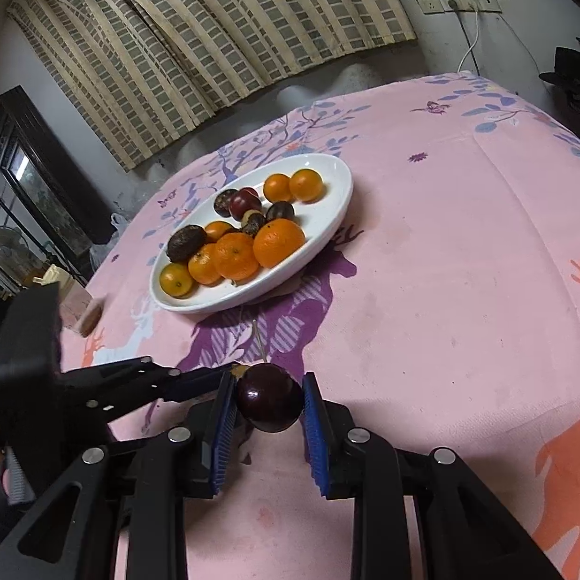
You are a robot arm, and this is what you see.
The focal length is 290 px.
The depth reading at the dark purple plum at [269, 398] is 0.109 m.
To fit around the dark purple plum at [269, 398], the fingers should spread 0.030 m.
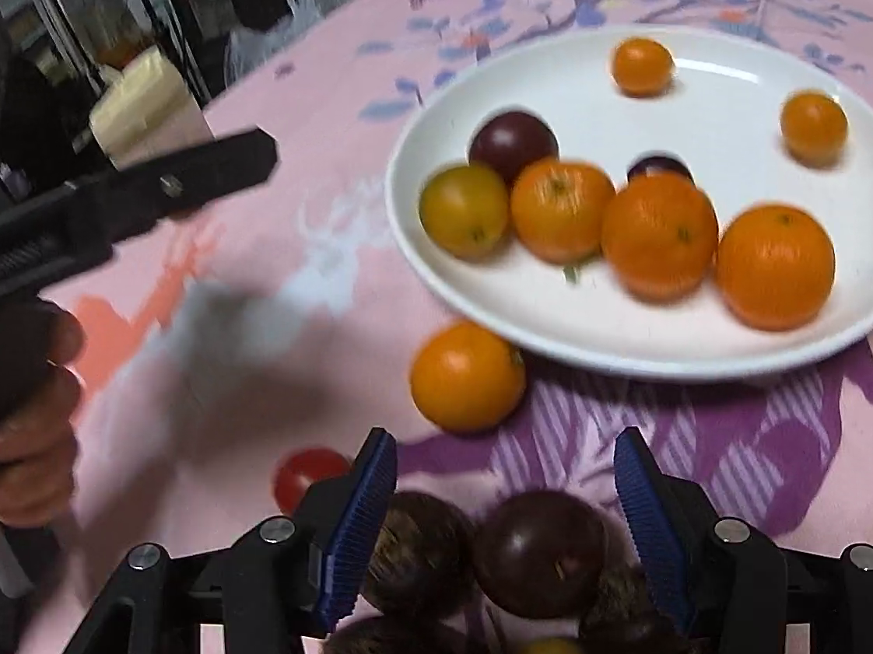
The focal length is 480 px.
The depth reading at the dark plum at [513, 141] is 0.197 m.
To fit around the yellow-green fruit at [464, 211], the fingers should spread 0.036 m.
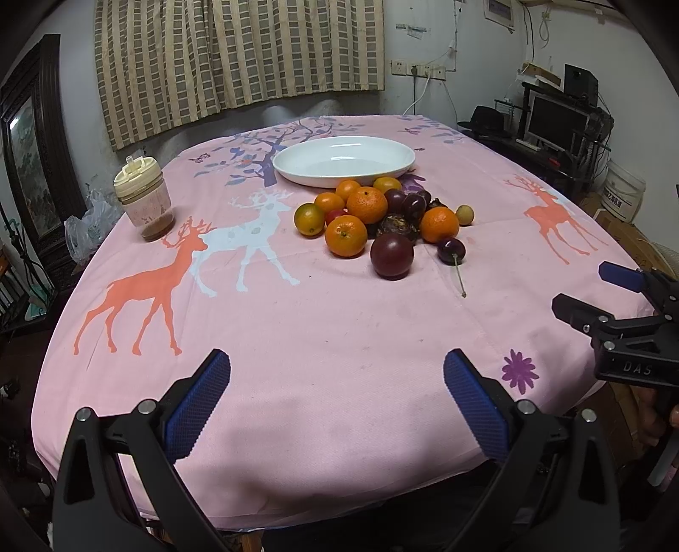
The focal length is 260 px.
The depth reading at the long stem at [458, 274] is 0.238 m.
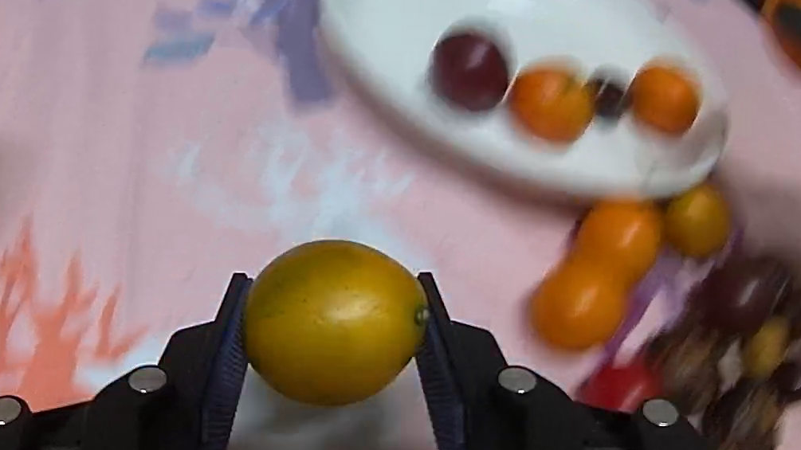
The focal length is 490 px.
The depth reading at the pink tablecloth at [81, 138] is 0.214 m.
